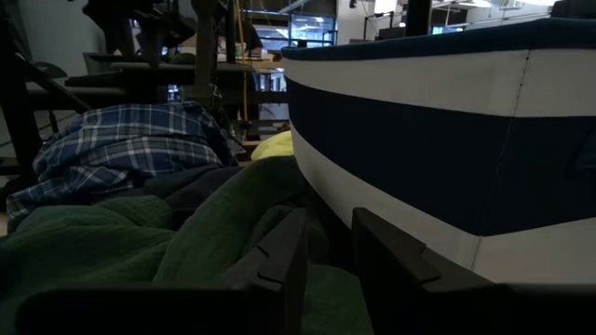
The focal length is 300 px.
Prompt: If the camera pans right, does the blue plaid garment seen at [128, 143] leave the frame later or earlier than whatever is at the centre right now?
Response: earlier

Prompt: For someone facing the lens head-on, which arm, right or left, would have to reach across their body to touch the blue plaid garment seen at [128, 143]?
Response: left

